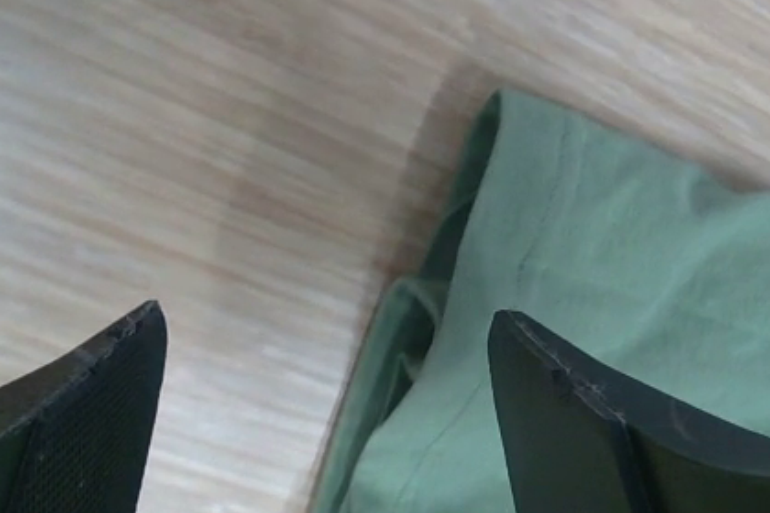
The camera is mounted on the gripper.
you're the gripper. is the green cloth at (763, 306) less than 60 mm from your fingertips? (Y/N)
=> N
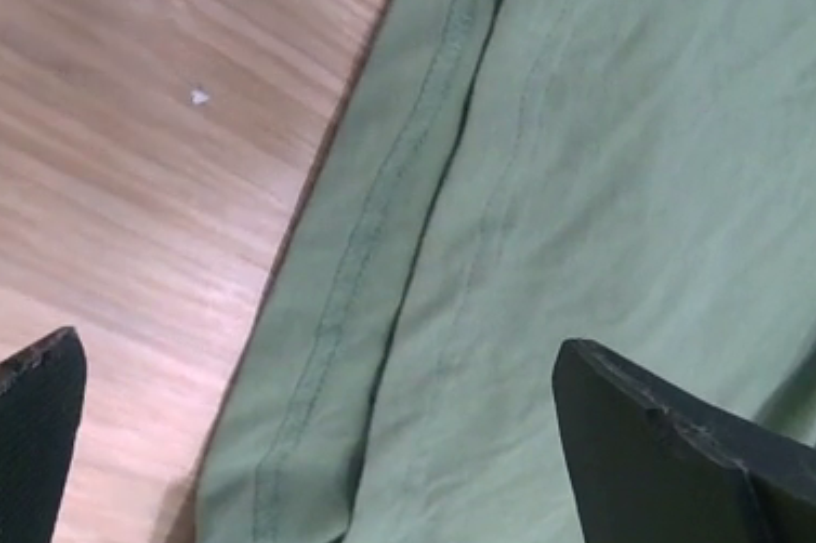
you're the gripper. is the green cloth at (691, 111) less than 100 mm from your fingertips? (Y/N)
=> N
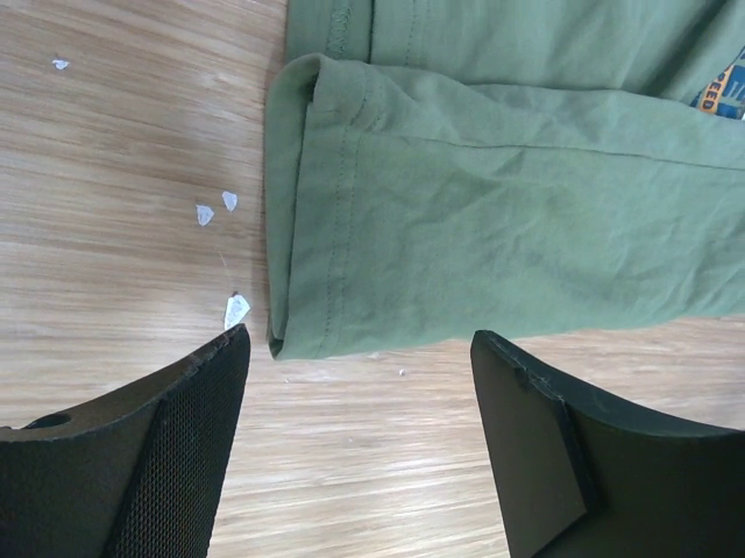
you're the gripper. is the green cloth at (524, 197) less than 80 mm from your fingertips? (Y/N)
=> N
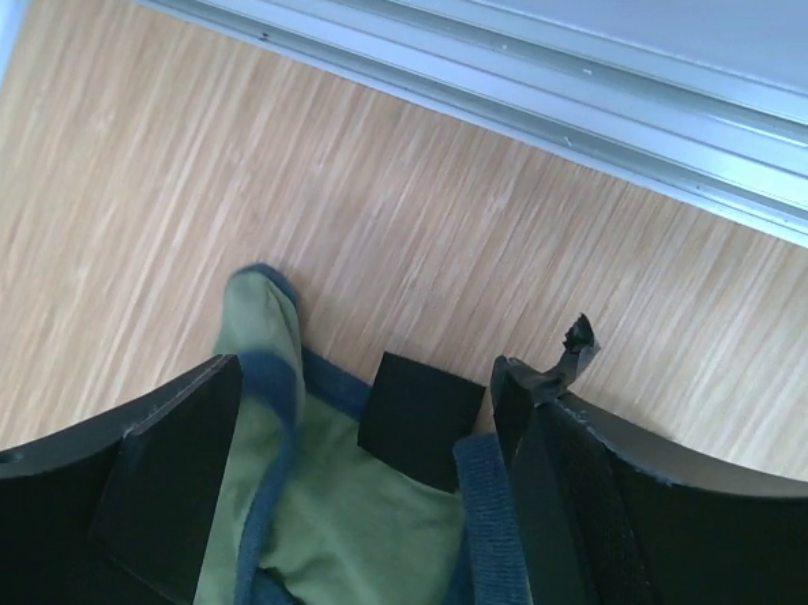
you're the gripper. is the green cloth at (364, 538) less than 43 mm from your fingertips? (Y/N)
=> N
